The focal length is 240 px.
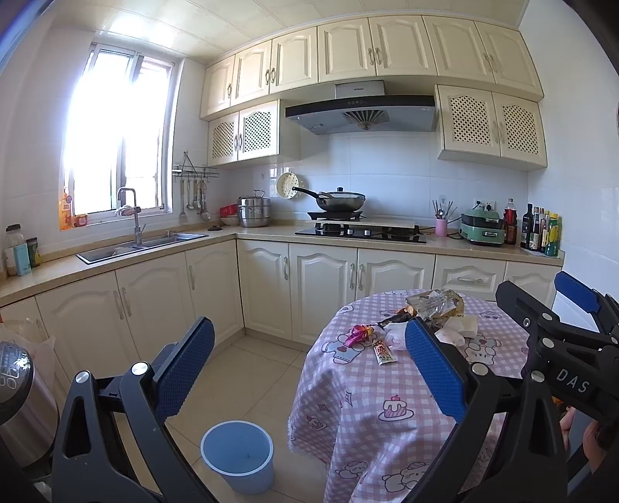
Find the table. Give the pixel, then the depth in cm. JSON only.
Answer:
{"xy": [387, 426], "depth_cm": 27.4}

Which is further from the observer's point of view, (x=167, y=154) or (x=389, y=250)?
(x=167, y=154)

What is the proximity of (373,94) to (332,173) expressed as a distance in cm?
71.9

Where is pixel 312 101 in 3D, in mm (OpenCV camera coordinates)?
(19, -1112, 1517)

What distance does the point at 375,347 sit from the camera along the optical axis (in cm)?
44.5

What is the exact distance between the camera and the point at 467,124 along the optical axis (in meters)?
1.043

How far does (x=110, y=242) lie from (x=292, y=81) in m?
1.614

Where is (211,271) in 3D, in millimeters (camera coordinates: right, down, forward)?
(-589, 114, 1354)

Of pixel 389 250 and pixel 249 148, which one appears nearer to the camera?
pixel 389 250

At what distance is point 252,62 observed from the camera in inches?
55.09

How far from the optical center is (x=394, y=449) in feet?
0.810

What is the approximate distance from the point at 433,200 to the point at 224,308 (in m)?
1.610

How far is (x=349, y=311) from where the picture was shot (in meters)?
0.616

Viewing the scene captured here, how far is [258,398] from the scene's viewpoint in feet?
3.553

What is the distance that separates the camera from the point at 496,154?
100.6cm

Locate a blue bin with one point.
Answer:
[237, 457]

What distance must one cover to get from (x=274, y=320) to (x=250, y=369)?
1.236ft

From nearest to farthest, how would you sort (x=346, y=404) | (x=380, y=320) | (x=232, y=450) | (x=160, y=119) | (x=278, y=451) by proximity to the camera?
(x=346, y=404)
(x=380, y=320)
(x=232, y=450)
(x=278, y=451)
(x=160, y=119)

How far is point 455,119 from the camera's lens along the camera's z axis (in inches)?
42.06
